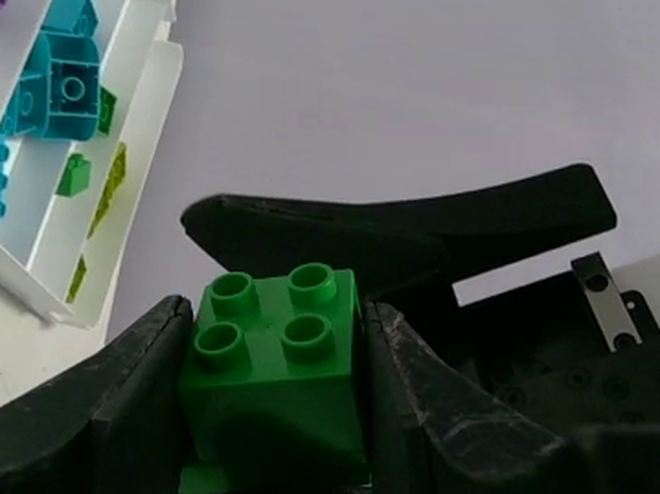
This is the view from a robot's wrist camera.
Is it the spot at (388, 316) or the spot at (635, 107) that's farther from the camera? the spot at (635, 107)
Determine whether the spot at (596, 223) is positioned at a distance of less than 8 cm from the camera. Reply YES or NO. NO
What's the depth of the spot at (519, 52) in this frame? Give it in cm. 77.8 cm
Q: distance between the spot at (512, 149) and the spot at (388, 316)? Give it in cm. 68.2 cm
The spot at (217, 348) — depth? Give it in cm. 13.1 cm
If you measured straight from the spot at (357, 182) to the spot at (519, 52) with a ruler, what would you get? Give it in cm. 22.3 cm
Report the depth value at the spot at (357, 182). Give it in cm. 77.9 cm
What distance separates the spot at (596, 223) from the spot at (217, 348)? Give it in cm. 12.0 cm
